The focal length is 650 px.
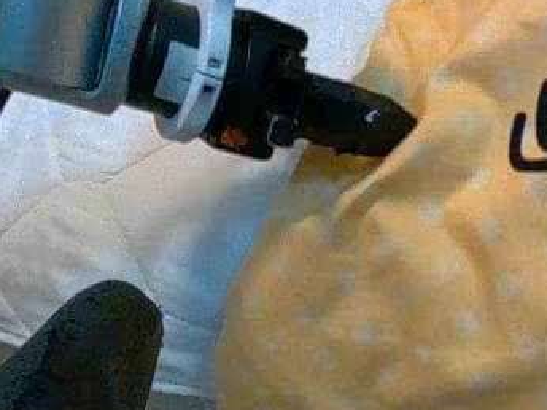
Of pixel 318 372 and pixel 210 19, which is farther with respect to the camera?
pixel 318 372

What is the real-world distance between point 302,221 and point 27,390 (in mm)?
254

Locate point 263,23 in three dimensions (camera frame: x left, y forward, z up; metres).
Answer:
(0.004, 0.269, 0.073)

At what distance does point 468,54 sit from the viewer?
0.961 ft

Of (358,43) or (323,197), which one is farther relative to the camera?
(358,43)

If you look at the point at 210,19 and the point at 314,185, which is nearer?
the point at 210,19

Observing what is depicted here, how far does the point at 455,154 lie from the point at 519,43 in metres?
0.055

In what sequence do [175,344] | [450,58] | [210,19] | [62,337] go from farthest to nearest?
[175,344]
[450,58]
[210,19]
[62,337]

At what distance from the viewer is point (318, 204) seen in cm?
32.1

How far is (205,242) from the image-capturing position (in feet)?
1.178

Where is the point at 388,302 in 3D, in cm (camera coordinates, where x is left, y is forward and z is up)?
(-5.3, 29.0, -4.5)

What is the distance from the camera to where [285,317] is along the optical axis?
32.2 cm

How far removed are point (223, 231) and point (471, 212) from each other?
0.142 m

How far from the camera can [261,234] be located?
33.6 cm

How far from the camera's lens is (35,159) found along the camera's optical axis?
17.29 inches

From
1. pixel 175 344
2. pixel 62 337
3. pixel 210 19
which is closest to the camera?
pixel 62 337

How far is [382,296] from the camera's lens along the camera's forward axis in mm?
292

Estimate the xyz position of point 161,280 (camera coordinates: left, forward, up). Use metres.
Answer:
(0.063, 0.370, -0.044)

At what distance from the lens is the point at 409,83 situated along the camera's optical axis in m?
0.317

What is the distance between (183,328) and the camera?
364 millimetres

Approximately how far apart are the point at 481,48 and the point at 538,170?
0.066m

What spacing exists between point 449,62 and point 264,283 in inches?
5.51

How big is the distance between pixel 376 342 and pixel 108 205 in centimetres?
18.9
